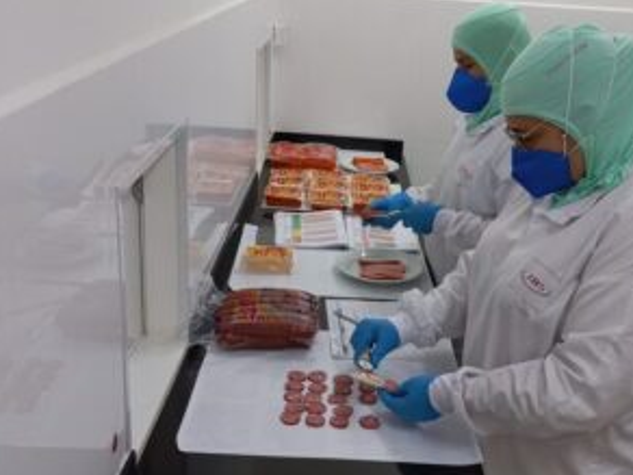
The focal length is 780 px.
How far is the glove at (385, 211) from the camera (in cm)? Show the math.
Edge pixels: (367, 206), (411, 206)
Real size ≈ 13.3 cm
Size in the image = 411 − 367 = 44 px
Depth = focal length × real size / size in the image = 780 × 13.3 / 44 = 235.8 cm
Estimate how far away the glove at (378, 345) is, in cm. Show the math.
Edge pixels: (375, 317), (375, 369)
Real size ≈ 10.4 cm
Size in the image = 369 − 317 = 52 px
Depth = focal length × real size / size in the image = 780 × 10.4 / 52 = 156.0 cm
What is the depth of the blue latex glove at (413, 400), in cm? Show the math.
Edge pixels: (380, 393), (432, 382)
Real size ≈ 9.9 cm
Size in the image = √((432 − 380)² + (393 − 382)²) = 53 px
Depth = focal length × real size / size in the image = 780 × 9.9 / 53 = 145.7 cm
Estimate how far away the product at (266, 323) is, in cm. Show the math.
Edge pixels: (214, 319), (319, 319)
Real size ≈ 23.9 cm
Size in the image = 319 − 214 = 105 px
Depth = focal length × real size / size in the image = 780 × 23.9 / 105 = 177.5 cm
